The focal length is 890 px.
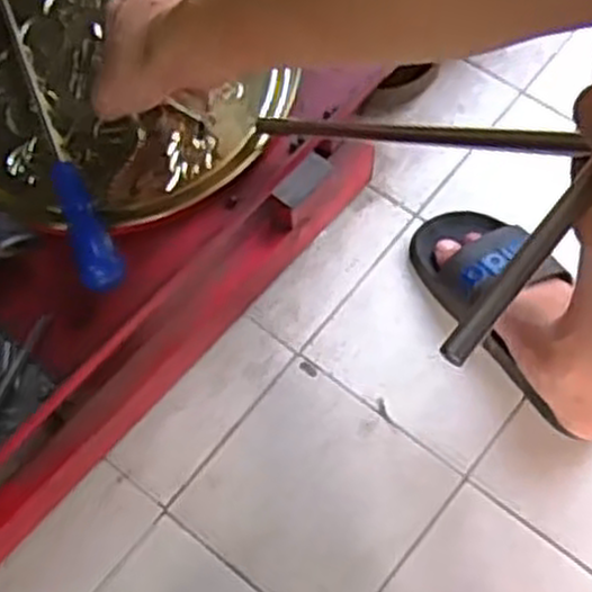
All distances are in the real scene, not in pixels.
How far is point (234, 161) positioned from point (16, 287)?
6.54 inches

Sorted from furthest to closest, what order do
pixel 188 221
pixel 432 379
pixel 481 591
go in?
pixel 432 379 → pixel 481 591 → pixel 188 221

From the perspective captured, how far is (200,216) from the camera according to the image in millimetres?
571

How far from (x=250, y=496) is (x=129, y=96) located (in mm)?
440

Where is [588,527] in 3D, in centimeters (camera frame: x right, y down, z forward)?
(26.4, 20.9, 80.2)

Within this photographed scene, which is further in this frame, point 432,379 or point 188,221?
point 432,379

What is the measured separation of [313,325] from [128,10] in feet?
1.457

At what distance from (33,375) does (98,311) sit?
0.184 ft

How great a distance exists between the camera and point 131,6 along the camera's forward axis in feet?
1.683

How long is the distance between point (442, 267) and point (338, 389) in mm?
161

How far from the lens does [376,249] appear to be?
935 mm

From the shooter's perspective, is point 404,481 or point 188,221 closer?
point 188,221

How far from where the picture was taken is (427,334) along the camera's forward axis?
0.877 metres

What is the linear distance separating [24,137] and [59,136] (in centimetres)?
2.3

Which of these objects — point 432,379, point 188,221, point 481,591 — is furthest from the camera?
point 432,379

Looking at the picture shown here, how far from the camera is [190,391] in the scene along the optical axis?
870 millimetres

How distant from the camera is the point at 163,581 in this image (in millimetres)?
799

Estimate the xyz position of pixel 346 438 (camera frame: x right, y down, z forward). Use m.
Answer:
(0.048, 0.136, 0.841)

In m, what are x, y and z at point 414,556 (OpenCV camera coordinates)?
(0.107, 0.235, 0.796)

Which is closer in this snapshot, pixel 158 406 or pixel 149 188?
pixel 149 188

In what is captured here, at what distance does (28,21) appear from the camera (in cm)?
64.6

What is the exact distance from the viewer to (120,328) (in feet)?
1.792

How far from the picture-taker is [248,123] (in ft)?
1.962
